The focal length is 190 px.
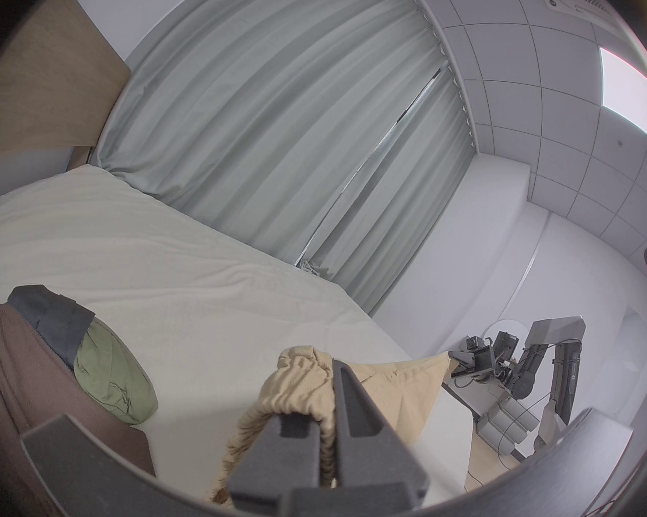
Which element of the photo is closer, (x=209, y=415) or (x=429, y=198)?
(x=209, y=415)

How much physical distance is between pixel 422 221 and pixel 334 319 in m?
1.641

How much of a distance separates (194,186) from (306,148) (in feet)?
2.219

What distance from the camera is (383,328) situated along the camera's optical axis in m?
2.148

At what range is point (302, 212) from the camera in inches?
49.82

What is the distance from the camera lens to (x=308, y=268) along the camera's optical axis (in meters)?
1.509

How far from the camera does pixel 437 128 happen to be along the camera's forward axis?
4.820 feet

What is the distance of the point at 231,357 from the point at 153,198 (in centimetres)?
92.1

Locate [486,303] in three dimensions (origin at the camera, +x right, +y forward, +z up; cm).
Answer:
(205.9, 192.0, -54.8)

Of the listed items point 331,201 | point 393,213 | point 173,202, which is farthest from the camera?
point 393,213

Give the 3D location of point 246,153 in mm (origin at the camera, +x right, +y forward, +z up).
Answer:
(-413, 918, 568)

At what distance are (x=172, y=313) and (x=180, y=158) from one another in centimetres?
84.2

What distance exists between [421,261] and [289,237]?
5.377ft

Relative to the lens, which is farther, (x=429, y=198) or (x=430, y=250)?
(x=430, y=250)

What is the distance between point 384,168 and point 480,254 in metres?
1.489

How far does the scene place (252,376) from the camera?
335mm

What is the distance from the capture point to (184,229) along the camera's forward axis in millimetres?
724

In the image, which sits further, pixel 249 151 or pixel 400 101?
pixel 400 101

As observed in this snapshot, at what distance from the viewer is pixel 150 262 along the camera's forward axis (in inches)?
15.67

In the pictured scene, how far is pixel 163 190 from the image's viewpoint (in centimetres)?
75.5

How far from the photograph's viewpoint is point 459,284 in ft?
6.087

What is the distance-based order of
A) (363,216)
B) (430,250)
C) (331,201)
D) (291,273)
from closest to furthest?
(291,273)
(331,201)
(363,216)
(430,250)

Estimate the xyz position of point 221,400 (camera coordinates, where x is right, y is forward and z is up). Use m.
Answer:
(-0.170, 0.246, -0.235)
